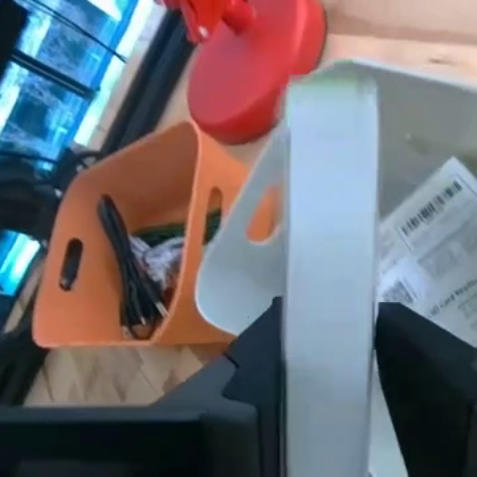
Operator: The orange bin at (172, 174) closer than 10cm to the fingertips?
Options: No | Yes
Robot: No
